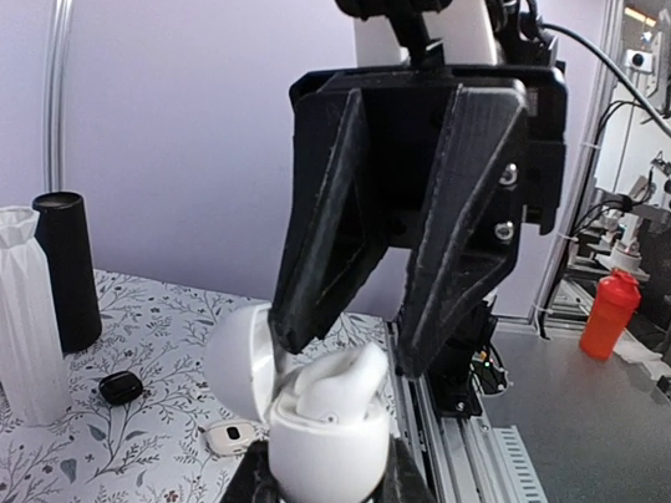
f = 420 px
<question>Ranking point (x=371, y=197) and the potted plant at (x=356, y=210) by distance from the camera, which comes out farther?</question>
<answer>I can't spot any potted plant.</answer>
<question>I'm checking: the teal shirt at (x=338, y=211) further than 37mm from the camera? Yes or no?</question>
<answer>I can't find the teal shirt in this picture.</answer>
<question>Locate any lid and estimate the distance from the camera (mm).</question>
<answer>(x=235, y=360), 76mm</answer>
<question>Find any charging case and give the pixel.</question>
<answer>(x=323, y=466)</answer>
